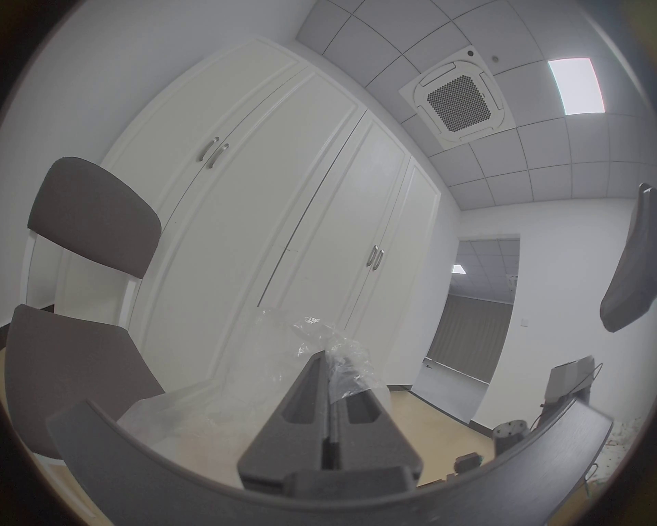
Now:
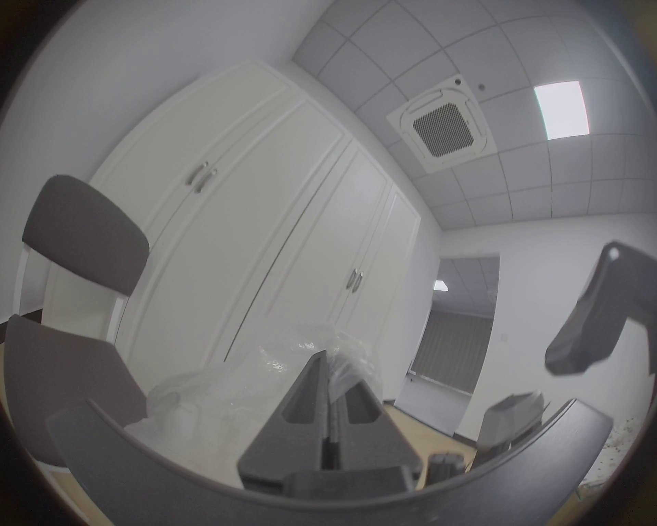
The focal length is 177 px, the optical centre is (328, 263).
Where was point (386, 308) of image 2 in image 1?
[407, 286]
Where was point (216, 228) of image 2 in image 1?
[229, 203]
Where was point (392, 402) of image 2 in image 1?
[409, 387]
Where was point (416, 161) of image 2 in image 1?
[433, 137]
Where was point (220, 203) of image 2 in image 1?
[232, 178]
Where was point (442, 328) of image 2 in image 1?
[459, 313]
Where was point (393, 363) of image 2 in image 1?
[411, 346]
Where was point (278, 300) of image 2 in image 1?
[296, 277]
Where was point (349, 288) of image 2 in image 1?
[370, 266]
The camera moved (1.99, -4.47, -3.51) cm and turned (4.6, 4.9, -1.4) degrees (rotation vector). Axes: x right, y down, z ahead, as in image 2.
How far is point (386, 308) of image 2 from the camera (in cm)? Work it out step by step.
Match in image 1: (407, 286)
Lens distortion: small
Corrected for the turn = (407, 286) rotated by (-4.6, -4.9, 1.4) degrees = (390, 301)
Parallax in y = 301 − 308 = -7 px, too small to triangulate
Depth by eye ≈ 102.6 cm
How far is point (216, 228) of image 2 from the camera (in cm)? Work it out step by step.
Match in image 1: (229, 203)
Lens distortion: too large to triangulate
Depth by eye ≈ 54.8 cm
